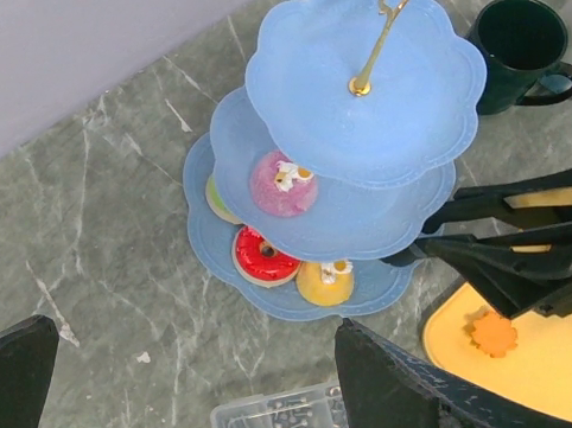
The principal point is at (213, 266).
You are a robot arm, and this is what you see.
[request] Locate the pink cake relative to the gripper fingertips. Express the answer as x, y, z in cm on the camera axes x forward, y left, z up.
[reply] (24.8, -6.0, 8.2)
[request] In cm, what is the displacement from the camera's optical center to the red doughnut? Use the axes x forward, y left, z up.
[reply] (48.6, -5.2, -0.2)
